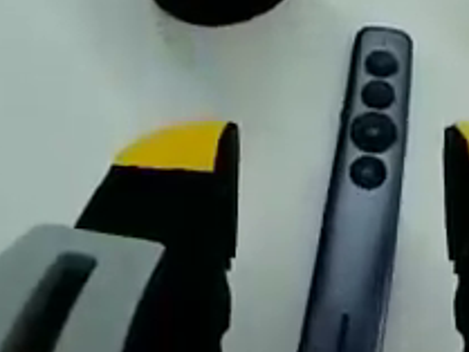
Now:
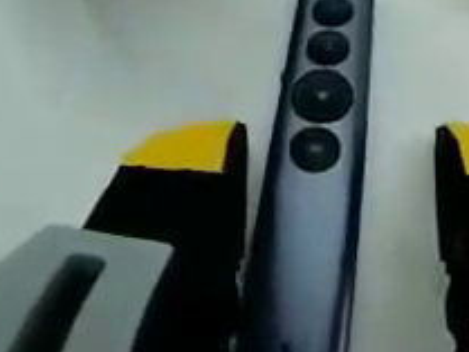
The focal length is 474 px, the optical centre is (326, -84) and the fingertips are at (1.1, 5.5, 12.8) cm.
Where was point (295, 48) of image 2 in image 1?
[351, 92]
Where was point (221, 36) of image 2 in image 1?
[285, 75]
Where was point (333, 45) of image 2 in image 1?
[382, 93]
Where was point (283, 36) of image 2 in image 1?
[340, 81]
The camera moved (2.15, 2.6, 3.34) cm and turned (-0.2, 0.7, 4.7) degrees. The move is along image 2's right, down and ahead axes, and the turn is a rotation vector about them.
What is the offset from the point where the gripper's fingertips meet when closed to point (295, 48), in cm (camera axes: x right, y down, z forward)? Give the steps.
Match in image 1: (351, 92)
Lens distortion: small
Corrected for the turn = (351, 92) rotated by (0.2, -0.7, -4.7) degrees = (359, 88)
Parallax in x = 359 − 295 = 64 px
Pixels from centre = 359 − 326 = 33 px
Depth = (focal length × move right − pixels from centre × move ahead) ÷ parallax = (474 × 2.15 − 33 × 3.34) ÷ 64 = (1019.1 − 110.22) ÷ 64 = 908.88 ÷ 64 = 14.2 cm
Right of the camera ≈ -1.0 cm
Down from the camera ≈ 4.1 cm
Offset = (right, down, depth) − fingertips = (-1.0, 4.1, 14.2) − (1.1, 5.5, 12.8) = (-2.1, -1.4, 1.4) cm
Between the fingers? maybe
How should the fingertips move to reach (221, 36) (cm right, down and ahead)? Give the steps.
Match in image 1: (285, 75)
Lens distortion: small
Corrected for the turn = (285, 75) rotated by (0.2, -0.7, -4.7) degrees = (292, 76)
Parallax in x = 292 − 221 = 71 px
Pixels from centre = 292 − 326 = -34 px
Depth = (focal length × move right − pixels from centre × move ahead) ÷ parallax = (474 × 2.15 − (-34) × 3.34) ÷ 71 = (1019.1 − (-113.56)) ÷ 71 = 1132.66 ÷ 71 = 16.0 cm
Right of the camera ≈ -3.7 cm
Down from the camera ≈ 4.2 cm
Offset = (right, down, depth) − fingertips = (-3.7, 4.2, 16.0) − (1.1, 5.5, 12.8) = (-4.8, -1.3, 3.2) cm
Between the fingers? no
